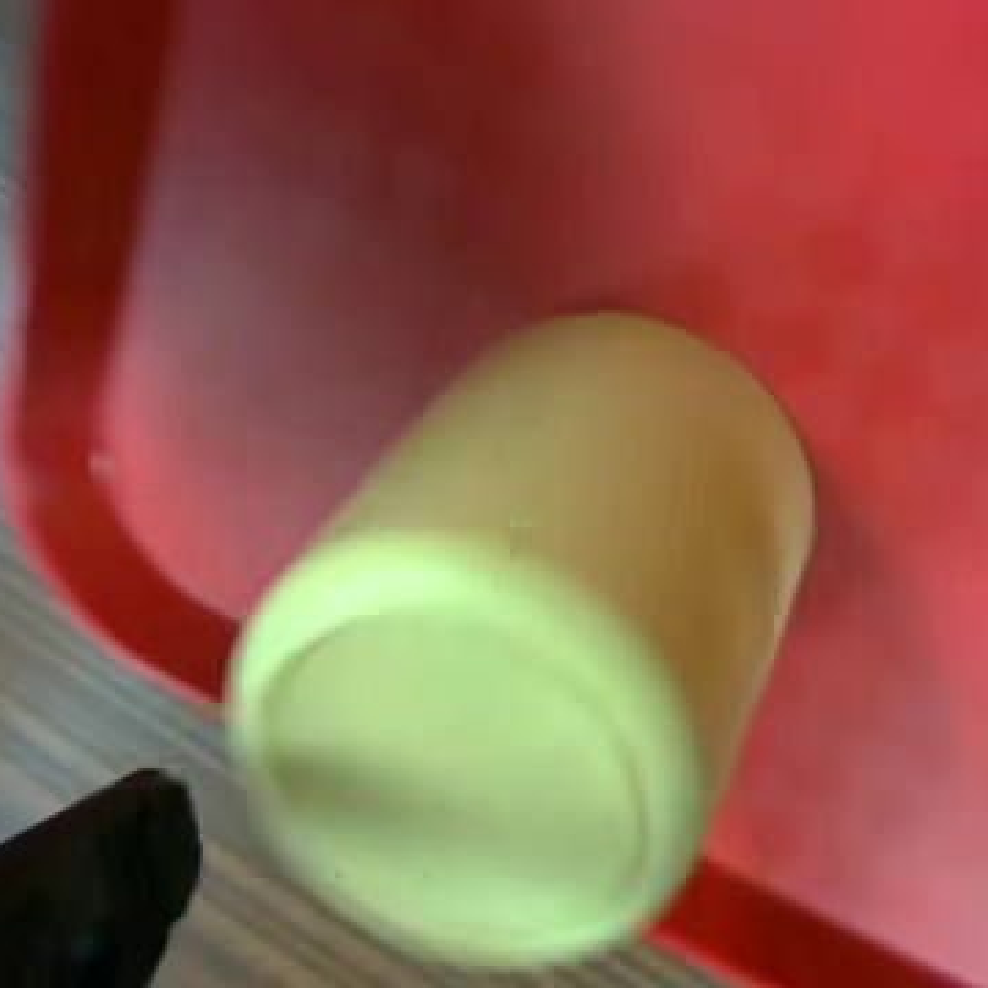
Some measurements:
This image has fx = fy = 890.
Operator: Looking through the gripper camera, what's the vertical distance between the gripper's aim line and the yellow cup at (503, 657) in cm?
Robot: Up: 1.8 centimeters
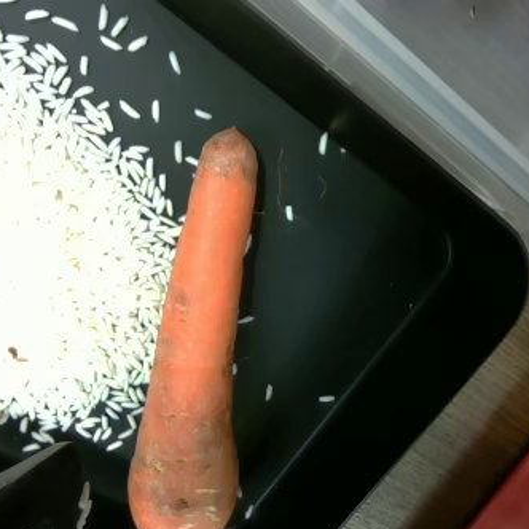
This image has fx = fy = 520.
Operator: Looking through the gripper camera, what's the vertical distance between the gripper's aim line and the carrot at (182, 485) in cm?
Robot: Down: 6.1 centimeters
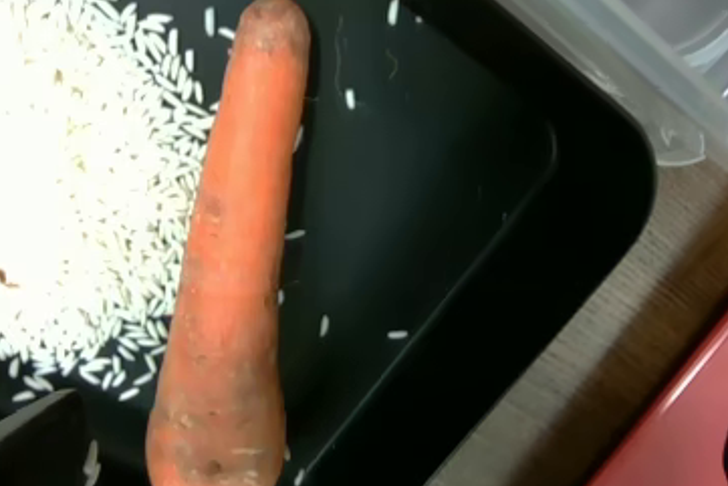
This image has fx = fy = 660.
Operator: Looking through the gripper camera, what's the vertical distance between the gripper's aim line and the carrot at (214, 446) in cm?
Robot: Down: 6.2 centimeters
